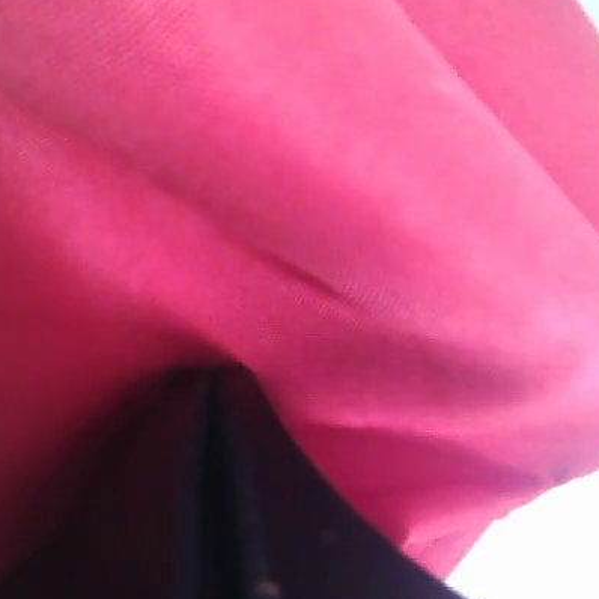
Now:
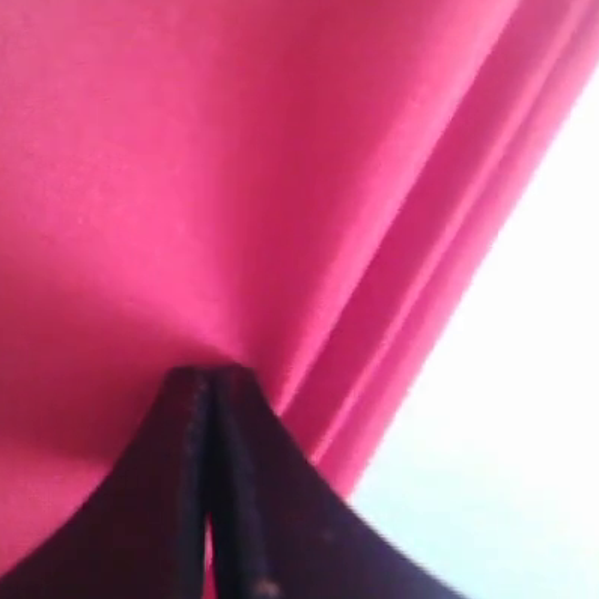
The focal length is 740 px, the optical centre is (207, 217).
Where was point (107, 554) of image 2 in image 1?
on the gripper
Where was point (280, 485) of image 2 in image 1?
on the gripper
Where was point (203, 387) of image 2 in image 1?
on the gripper
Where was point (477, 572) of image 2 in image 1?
out of view
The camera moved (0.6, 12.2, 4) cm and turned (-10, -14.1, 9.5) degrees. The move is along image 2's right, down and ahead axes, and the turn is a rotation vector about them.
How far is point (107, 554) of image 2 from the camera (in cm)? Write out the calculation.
In image 1: it moves with the camera, so can't triangulate
Depth ≈ 6.8 cm
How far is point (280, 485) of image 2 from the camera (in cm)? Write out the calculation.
In image 1: it moves with the camera, so can't triangulate
Depth ≈ 8.2 cm
